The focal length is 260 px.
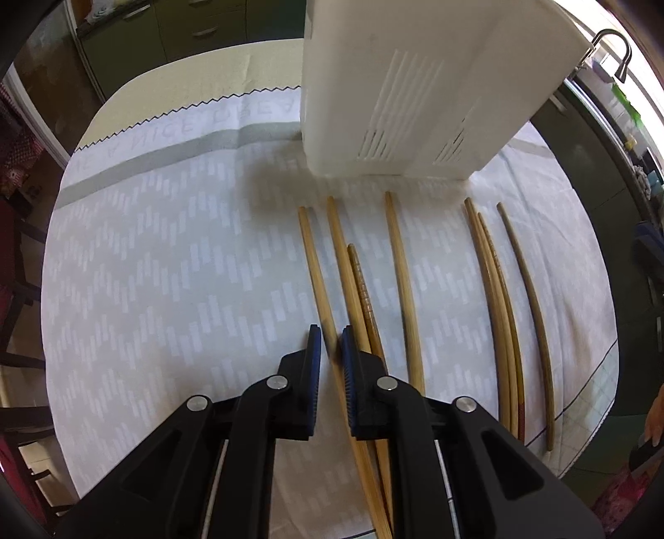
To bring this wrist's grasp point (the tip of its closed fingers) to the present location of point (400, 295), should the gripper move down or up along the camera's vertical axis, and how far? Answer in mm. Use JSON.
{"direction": "up", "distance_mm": 21}

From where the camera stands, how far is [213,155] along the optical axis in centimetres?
15.4

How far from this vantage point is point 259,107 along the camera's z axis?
0.17 metres

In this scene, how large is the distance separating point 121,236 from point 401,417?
18.6 cm

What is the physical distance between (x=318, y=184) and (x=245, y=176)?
48 millimetres

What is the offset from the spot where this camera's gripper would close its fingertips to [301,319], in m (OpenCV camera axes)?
(-0.015, -0.010, 0.000)

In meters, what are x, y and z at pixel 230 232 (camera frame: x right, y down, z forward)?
(-0.058, -0.023, 0.139)

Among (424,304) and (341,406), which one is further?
(424,304)

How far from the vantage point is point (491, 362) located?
136 millimetres

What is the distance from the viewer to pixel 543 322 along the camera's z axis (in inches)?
5.94

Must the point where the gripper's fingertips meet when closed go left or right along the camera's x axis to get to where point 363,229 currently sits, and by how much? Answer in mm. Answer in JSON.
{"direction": "right", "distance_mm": 20}

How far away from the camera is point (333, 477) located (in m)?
0.11

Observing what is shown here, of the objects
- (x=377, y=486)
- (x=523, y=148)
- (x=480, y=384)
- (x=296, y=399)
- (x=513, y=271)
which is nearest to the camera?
(x=296, y=399)

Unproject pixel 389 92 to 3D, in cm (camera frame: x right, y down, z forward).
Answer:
(2.7, -8.1, 9.3)

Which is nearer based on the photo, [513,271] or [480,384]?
[480,384]

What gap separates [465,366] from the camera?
0.13 metres

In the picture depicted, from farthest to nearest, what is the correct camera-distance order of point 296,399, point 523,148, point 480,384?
point 523,148 → point 480,384 → point 296,399

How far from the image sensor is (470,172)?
0.16 meters

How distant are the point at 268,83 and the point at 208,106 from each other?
0.06 m

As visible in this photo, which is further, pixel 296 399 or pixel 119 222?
pixel 119 222

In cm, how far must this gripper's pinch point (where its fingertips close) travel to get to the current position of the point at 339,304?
1.9

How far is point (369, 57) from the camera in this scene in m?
0.07

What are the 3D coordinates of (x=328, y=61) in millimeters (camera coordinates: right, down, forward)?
(0, -83, 76)

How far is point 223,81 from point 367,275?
231 millimetres

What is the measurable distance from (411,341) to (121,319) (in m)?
0.17

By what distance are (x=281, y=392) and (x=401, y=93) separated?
13.1cm

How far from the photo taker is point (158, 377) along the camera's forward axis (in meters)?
0.11
